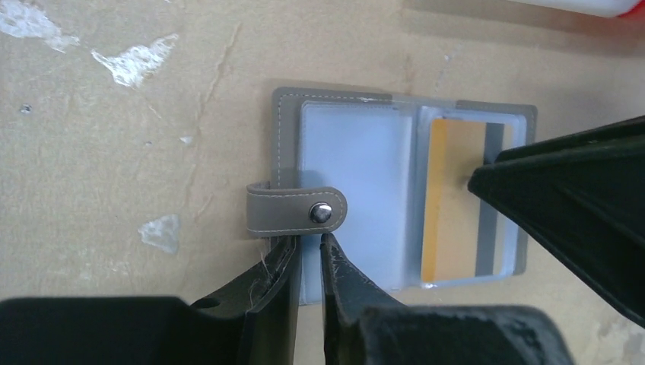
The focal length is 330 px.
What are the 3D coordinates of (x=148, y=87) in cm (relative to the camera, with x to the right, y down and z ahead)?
(-7.1, -3.9, 12.9)

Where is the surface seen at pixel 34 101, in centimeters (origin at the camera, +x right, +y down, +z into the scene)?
(-10.7, -3.1, 11.8)

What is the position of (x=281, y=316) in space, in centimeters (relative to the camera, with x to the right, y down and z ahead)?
(-1.2, 3.3, 8.3)

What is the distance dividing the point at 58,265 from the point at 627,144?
213 mm

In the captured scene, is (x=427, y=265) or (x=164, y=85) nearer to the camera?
(x=164, y=85)

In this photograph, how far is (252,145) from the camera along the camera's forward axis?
5.75 inches

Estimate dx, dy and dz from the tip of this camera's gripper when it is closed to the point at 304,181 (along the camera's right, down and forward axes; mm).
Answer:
(-3, -27, 4)

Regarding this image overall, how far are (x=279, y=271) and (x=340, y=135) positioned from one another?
78mm

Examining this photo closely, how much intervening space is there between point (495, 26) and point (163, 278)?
211mm

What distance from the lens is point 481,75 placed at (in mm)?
180

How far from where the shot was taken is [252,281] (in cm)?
8.8

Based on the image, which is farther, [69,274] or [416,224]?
[416,224]

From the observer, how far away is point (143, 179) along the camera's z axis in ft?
0.439

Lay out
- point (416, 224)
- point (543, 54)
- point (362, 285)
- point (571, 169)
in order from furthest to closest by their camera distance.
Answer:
point (543, 54)
point (416, 224)
point (571, 169)
point (362, 285)

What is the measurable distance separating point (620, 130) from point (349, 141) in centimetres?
11.1

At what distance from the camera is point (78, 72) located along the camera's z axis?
121 millimetres

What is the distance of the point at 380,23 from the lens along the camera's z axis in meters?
0.156

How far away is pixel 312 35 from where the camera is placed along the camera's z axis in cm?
14.7

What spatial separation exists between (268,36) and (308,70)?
2.2 centimetres

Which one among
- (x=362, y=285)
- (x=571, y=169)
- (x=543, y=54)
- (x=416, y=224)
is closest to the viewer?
(x=362, y=285)

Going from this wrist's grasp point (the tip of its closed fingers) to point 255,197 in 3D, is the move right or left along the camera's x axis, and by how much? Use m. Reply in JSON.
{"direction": "left", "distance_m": 0.022}

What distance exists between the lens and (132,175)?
13.2 centimetres

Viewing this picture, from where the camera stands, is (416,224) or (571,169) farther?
(416,224)

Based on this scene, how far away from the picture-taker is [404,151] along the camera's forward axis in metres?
0.165

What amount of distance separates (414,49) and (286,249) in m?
0.118

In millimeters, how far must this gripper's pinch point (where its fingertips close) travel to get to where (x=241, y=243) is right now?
32

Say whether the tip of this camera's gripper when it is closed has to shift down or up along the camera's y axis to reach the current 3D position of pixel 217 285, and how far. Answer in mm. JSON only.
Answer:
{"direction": "down", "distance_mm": 21}
